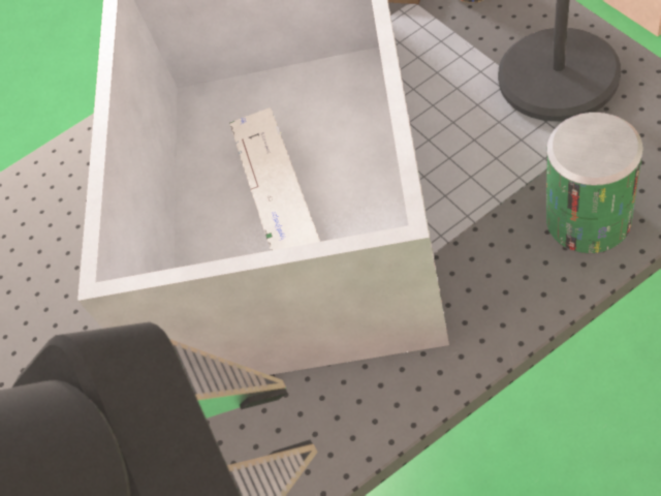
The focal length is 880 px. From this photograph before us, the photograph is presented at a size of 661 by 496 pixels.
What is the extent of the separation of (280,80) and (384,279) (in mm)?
380

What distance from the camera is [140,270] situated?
758mm

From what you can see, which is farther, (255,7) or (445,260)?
(255,7)

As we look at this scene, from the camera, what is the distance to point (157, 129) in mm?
882

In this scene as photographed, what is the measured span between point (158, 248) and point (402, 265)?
0.27 metres

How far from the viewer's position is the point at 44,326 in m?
0.85

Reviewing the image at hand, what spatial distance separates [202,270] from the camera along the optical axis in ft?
2.10

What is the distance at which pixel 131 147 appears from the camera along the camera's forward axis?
79.2 cm

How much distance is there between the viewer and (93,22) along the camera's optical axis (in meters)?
2.50

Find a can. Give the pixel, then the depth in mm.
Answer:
[592, 181], 692 mm

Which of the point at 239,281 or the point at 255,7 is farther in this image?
the point at 255,7

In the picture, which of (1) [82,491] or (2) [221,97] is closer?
(1) [82,491]

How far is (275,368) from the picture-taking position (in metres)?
0.77

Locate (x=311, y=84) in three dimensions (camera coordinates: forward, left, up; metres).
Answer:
(0.951, 0.021, 0.176)

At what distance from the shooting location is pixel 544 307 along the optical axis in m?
0.76

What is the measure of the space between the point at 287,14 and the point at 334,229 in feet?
0.79

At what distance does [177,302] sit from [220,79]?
0.39m

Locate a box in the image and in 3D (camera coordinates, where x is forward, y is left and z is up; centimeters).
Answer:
(273, 181), at (84.2, 5.5, 6.3)

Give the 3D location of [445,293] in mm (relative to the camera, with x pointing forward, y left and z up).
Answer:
(787, -103, -41)
